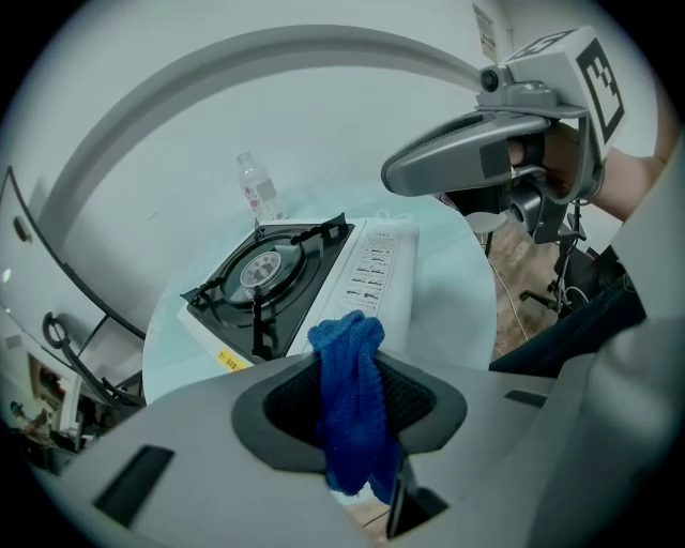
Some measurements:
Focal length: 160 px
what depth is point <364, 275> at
6.4 inches
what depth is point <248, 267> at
8.9 inches
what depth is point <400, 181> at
3.5 inches
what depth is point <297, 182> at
30.0 inches
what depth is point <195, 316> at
7.1 inches
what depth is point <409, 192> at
3.6 inches
